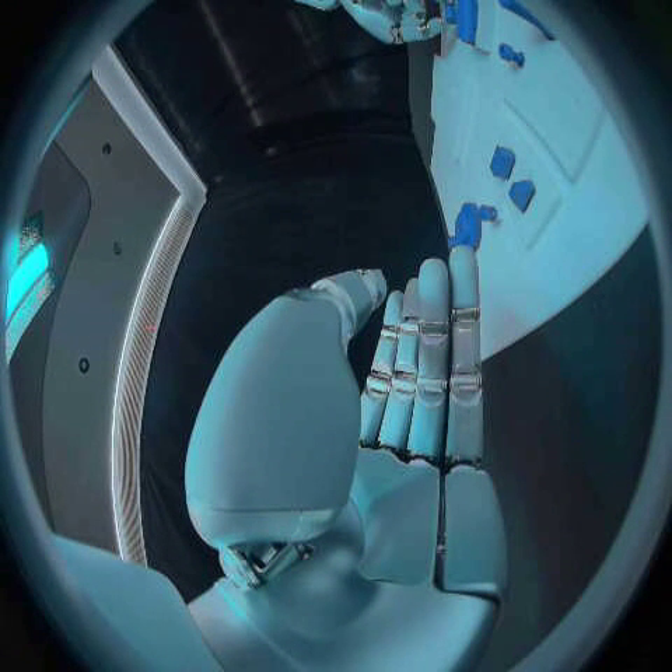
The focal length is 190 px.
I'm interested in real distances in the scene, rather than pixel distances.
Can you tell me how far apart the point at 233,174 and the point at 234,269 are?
41.52 inches

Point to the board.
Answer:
[560, 142]

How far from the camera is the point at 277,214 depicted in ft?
3.391

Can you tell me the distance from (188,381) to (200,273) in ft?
2.106

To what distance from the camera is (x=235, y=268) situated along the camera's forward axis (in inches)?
41.14

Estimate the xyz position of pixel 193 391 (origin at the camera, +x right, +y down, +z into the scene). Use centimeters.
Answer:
(-88.8, 26.8, 94.8)

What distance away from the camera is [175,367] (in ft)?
3.495

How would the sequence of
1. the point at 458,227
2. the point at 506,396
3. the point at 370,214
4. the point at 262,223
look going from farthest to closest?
the point at 262,223, the point at 370,214, the point at 458,227, the point at 506,396

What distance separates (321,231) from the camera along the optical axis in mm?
901

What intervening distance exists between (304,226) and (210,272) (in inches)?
29.57

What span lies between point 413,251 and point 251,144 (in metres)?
1.560

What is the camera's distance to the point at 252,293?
3.119ft

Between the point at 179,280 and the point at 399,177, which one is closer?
the point at 399,177

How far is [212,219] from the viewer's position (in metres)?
1.330

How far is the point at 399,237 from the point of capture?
0.775 m

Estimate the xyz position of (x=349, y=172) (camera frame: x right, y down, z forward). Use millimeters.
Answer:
(56, -749, 942)

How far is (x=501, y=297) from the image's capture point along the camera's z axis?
16.3 cm

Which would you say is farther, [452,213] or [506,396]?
[452,213]
